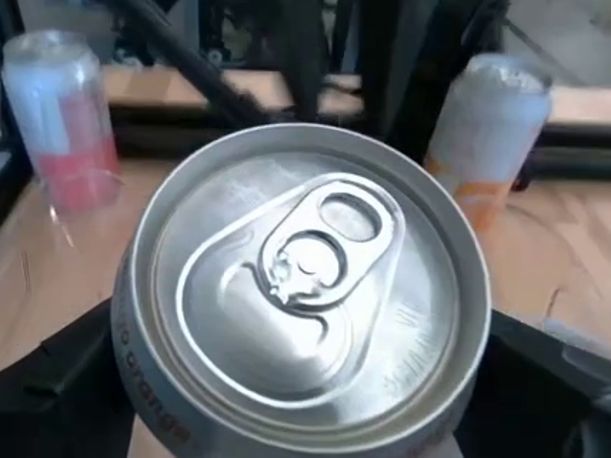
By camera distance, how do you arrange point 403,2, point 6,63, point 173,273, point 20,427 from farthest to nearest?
point 6,63
point 403,2
point 173,273
point 20,427

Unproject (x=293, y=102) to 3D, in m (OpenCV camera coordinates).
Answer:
(-0.005, -0.043, 0.159)

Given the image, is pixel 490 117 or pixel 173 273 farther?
pixel 490 117

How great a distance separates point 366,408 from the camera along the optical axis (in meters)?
0.07

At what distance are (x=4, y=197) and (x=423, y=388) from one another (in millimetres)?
404

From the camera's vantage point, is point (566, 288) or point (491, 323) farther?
point (566, 288)

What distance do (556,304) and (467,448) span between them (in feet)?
1.04

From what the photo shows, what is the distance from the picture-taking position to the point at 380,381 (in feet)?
0.23

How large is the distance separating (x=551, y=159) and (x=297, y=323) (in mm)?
503

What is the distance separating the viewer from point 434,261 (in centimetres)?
8.5

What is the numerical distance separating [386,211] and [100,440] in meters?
0.06

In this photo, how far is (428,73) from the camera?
1.185 ft

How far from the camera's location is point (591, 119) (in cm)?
58.2

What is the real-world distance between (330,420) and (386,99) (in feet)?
0.42

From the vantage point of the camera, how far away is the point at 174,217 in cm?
7.8

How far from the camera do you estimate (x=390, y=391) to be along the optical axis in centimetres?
7.1

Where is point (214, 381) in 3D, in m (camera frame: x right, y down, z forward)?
(-0.013, 0.022, 0.065)

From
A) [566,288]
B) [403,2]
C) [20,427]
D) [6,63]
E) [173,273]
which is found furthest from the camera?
[566,288]

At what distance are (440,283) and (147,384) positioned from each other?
0.167 ft

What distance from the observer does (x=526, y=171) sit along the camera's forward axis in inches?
19.29

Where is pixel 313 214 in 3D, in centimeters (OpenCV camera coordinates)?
(0.1, -0.2, 7.7)

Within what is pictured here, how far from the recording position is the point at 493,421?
82mm
